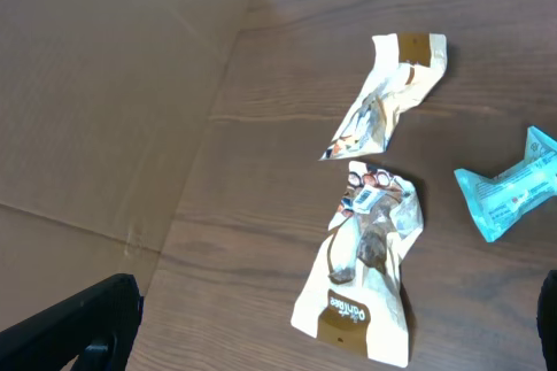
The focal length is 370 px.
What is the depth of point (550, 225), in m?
0.391
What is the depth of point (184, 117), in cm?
66.1
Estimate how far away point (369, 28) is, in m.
0.621
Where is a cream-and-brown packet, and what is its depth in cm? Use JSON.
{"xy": [348, 311], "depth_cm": 42.2}
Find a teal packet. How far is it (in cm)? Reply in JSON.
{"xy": [547, 176], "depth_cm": 37.6}
